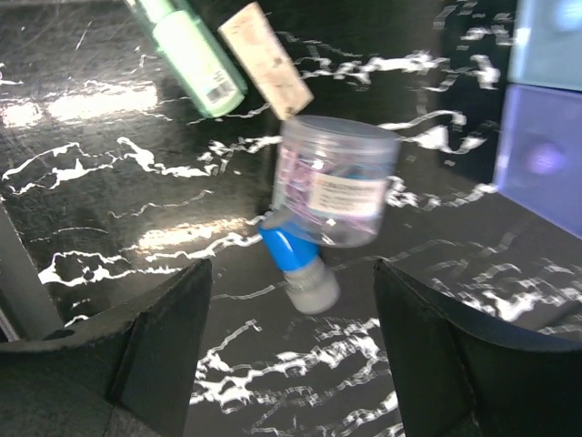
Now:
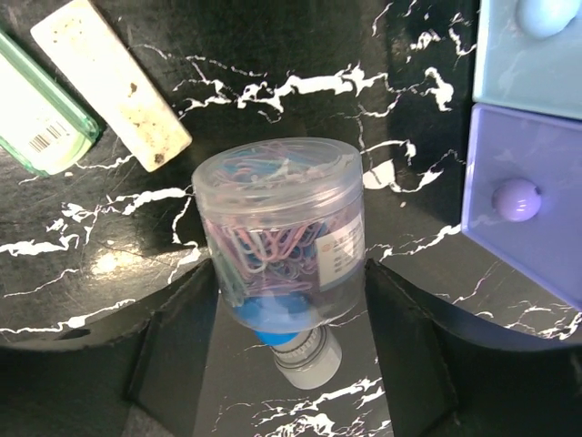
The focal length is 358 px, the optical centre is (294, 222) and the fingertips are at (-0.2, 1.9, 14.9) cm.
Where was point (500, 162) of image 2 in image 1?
[533, 131]
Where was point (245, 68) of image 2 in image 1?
[346, 50]
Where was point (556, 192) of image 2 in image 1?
[575, 152]
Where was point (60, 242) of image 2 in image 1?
[205, 169]
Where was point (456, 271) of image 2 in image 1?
[491, 225]
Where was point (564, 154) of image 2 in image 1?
out of view
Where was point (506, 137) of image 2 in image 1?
[538, 111]
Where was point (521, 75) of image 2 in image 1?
[553, 60]
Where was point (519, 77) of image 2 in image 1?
[552, 63]
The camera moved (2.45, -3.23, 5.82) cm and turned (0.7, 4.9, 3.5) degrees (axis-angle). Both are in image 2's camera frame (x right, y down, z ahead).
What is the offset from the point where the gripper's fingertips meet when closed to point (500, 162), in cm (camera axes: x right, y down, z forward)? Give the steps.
Match in image 1: (533, 131)
Lens distortion: small
Without the rotation = (533, 131) rotated by (-0.7, -4.9, -3.5) degrees = (485, 127)
Parallax in y = 127 - 162 = -35 px
Pixels from centre = 127 - 222 = -95 px
Depth = (focal length × move down - pixels from centre × move ahead) / parallax = (358 × (-3.23) - (-95) × 5.82) / (-35) = (-1156.34 - (-552.9)) / (-35) = -603.44 / (-35) = 17.2 cm
Right of the camera = (x - centre x) × depth / focal length = (500 - 294) × 17.2 / 358 = 9.9 cm
Down from the camera = (y - centre y) × depth / focal length = (162 - 222) × 17.2 / 358 = -2.9 cm
Offset = (right, down, depth) - fingertips = (9.9, -2.9, 17.2) - (-0.2, 1.9, 14.9) = (10.1, -4.8, 2.3) cm
Would the fingertips close on that exact spot? no
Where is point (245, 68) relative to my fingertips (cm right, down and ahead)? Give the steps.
Match in image 1: (346, 50)
Lens distortion: small
Without the rotation = (346, 50) rotated by (-0.7, -4.9, -3.5) degrees = (305, 55)
Parallax in x = 305 - 245 = 60 px
Pixels from centre = 305 - 294 = 11 px
Depth = (focal length × move right - pixels from centre × move ahead) / parallax = (358 × 2.45 - 11 × 5.82) / 60 = (877.1 - 64.02) / 60 = 813.08 / 60 = 13.6 cm
Right of the camera = (x - centre x) × depth / focal length = (245 - 294) × 13.6 / 358 = -1.9 cm
Down from the camera = (y - centre y) × depth / focal length = (68 - 222) × 13.6 / 358 = -5.9 cm
Offset = (right, down, depth) - fingertips = (-1.9, -5.9, 13.6) - (-0.2, 1.9, 14.9) = (-1.7, -7.8, -1.3) cm
Would the fingertips close on that exact spot? no
